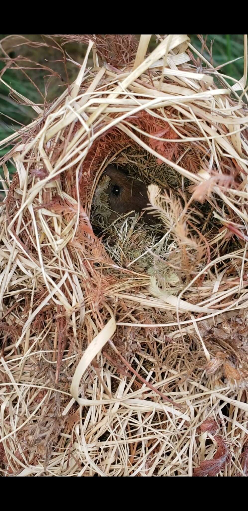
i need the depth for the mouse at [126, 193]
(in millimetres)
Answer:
327 mm
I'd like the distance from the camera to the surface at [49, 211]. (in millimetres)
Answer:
245 mm
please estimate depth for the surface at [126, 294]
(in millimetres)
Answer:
254 mm
